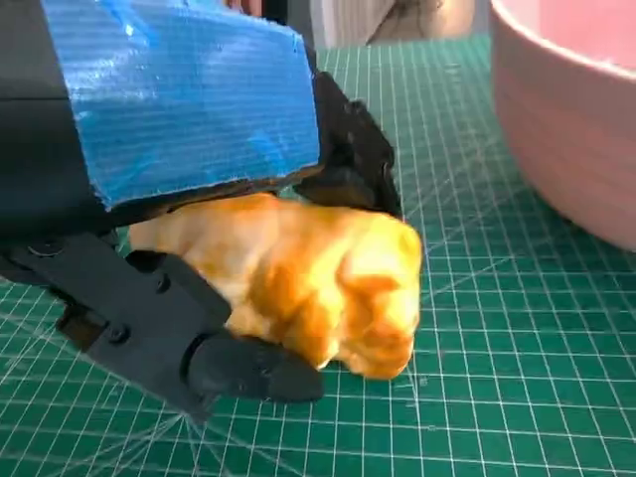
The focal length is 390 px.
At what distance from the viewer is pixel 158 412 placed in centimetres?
14.8

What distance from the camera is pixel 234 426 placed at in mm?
141

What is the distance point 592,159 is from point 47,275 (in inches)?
5.64

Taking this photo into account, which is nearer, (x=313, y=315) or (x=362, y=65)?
(x=313, y=315)

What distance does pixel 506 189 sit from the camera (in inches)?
8.30

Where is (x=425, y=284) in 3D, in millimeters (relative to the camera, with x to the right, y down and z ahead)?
(49, 20, 174)

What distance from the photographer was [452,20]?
2279 mm

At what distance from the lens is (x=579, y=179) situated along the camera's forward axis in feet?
0.418

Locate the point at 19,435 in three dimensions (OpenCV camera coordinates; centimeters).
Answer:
(-11.4, 7.4, 14.7)

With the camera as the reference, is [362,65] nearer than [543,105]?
No

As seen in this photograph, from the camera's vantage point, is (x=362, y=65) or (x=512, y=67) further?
(x=362, y=65)

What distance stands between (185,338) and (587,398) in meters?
0.136

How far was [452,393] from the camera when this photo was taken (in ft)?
0.459

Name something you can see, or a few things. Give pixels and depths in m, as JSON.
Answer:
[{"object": "roll", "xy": [318, 279], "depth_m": 0.120}]

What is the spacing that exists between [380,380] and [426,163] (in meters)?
0.139

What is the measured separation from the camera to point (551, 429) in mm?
128

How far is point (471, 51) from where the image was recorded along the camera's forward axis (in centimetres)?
33.5

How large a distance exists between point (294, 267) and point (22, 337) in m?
0.148
